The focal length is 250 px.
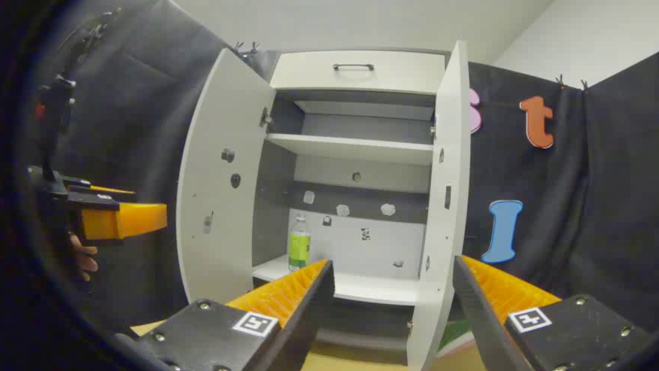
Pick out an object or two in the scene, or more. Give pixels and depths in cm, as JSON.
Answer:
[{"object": "bottle", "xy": [299, 242], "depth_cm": 65.5}]

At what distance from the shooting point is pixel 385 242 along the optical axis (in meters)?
0.813

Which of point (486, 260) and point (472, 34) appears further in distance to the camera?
point (472, 34)

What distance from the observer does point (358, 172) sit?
2.782 ft

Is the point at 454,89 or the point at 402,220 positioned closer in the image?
the point at 454,89

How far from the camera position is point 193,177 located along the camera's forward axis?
0.412 metres

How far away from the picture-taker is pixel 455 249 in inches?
10.68

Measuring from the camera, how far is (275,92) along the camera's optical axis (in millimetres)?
650

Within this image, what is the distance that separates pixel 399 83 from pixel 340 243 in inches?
24.97

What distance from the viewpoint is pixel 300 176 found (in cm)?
90.6

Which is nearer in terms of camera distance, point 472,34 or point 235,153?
point 235,153

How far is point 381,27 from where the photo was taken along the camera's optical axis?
1.775 m

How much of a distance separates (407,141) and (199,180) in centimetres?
65.2

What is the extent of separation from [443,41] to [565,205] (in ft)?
6.807

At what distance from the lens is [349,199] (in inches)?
33.68

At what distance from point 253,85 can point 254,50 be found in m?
0.788

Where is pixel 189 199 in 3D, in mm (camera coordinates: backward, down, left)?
(-403, 35, 268)

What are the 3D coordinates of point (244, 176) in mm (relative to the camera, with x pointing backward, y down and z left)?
(-581, -21, 216)
